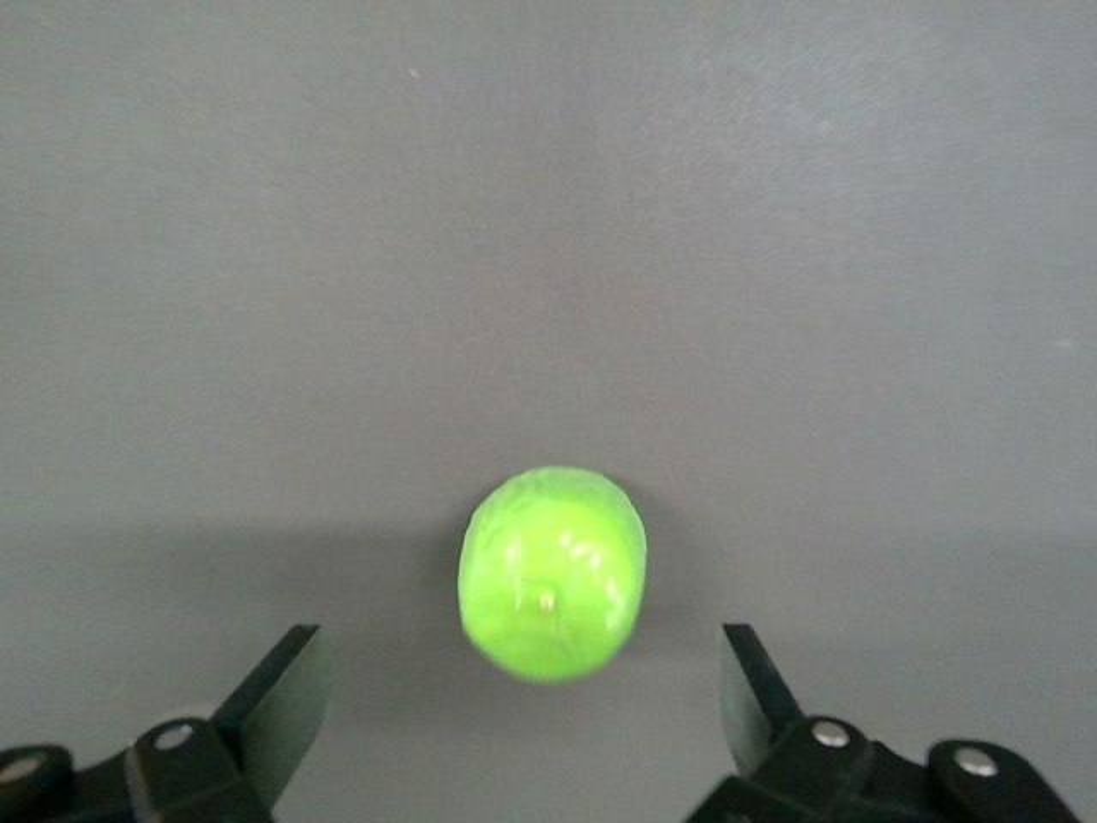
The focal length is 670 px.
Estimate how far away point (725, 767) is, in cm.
30.3
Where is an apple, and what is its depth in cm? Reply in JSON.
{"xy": [554, 575], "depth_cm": 22.9}
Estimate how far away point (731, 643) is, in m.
0.138
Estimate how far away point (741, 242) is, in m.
0.277
